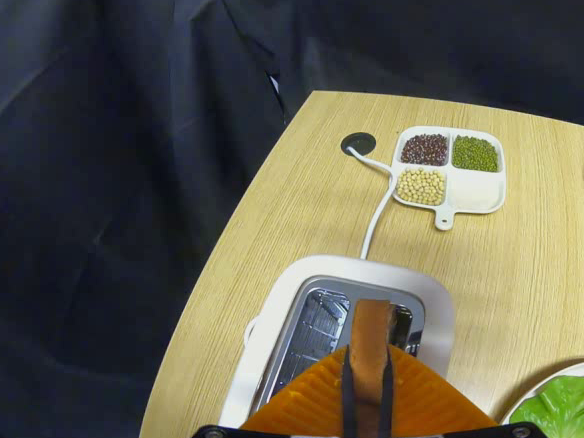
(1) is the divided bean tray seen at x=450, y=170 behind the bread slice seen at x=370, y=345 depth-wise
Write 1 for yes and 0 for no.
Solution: 1
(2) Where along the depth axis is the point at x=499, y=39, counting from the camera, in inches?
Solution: I'd estimate 17.7 inches.
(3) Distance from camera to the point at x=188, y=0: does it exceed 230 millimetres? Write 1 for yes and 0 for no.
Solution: 1
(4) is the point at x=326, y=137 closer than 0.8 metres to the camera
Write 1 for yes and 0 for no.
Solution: 1
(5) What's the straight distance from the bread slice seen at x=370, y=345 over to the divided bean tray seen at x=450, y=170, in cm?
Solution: Around 38.3 centimetres.
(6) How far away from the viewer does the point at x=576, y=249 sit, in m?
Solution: I'd say 0.307 metres.
